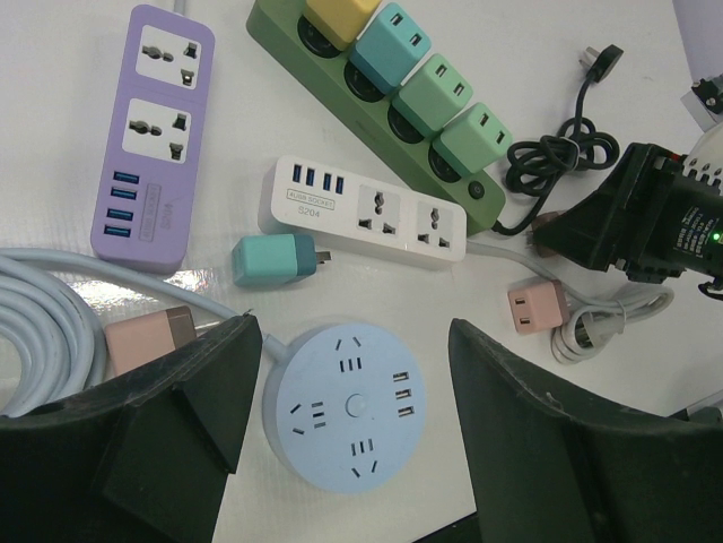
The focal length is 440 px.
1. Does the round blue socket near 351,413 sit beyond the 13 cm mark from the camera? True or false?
true
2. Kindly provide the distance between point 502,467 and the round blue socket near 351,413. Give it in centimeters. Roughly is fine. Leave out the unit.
21
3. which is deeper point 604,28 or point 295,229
point 604,28
